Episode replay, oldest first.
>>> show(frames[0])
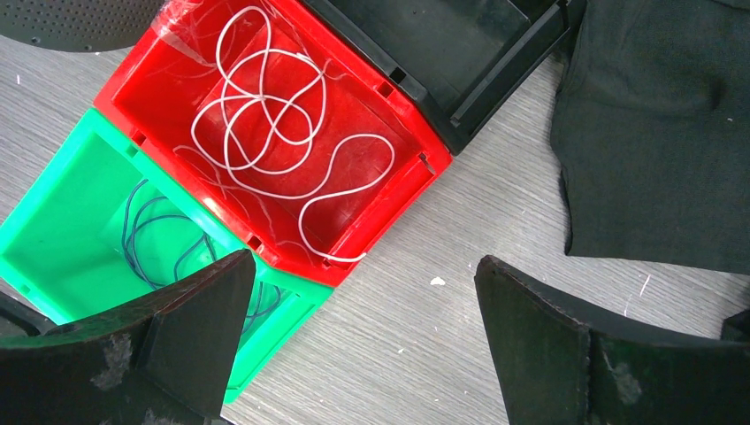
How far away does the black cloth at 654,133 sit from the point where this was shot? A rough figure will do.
261 mm
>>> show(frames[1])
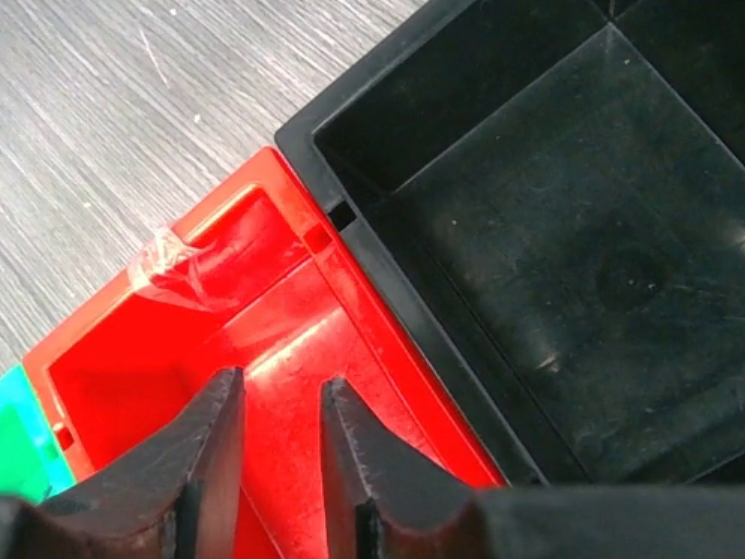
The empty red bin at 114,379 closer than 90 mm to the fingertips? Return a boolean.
false
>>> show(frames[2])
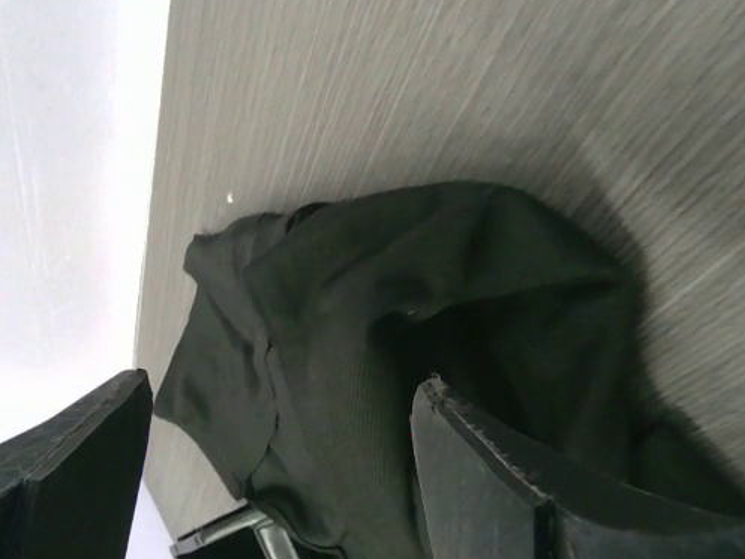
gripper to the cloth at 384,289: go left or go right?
right
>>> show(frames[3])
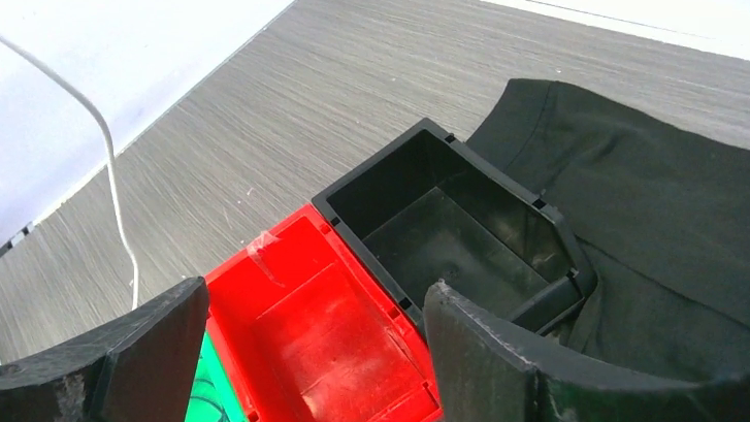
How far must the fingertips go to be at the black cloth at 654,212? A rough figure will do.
306 mm
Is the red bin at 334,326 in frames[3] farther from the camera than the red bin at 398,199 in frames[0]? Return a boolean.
true
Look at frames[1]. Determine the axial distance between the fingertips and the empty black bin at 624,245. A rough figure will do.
77 mm
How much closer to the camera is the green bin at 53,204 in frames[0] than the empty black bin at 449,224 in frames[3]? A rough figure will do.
160 mm
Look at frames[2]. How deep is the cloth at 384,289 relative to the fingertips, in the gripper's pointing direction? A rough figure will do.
46 mm
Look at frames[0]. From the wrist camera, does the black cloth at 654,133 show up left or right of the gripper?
right
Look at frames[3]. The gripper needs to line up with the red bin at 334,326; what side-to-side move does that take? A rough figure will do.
right by 14 mm
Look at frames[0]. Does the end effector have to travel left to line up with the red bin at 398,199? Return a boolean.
false
